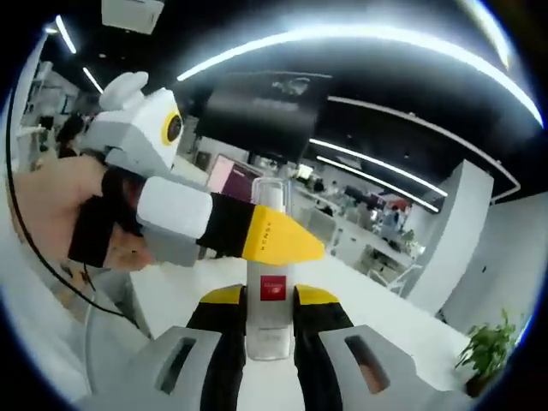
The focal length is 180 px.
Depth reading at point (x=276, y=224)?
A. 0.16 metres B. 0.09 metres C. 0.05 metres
B. 0.09 metres
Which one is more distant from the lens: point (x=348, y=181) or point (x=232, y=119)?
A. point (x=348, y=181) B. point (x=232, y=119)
A. point (x=348, y=181)
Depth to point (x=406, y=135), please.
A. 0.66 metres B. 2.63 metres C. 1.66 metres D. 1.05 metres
B. 2.63 metres
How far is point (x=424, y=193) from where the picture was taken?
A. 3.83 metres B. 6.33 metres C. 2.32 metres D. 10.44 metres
A. 3.83 metres
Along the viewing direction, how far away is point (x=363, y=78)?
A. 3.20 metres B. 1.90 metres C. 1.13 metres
B. 1.90 metres
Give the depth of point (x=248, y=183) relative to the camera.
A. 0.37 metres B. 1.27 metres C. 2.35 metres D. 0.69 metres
D. 0.69 metres
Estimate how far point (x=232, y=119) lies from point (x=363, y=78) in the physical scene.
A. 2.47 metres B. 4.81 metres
A. 2.47 metres
